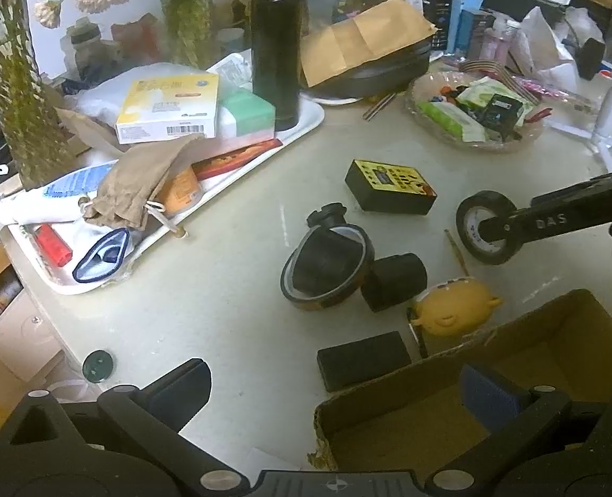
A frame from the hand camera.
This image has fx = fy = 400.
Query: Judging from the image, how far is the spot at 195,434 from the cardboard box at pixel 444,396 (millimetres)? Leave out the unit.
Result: 192
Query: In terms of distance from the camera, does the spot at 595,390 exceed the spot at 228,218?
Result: no
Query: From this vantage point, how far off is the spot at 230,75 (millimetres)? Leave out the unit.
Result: 492
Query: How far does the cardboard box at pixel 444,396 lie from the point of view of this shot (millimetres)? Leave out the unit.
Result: 272
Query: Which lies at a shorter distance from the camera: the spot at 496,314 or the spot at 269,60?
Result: spot at 496,314
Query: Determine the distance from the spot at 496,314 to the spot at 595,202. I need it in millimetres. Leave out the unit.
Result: 163
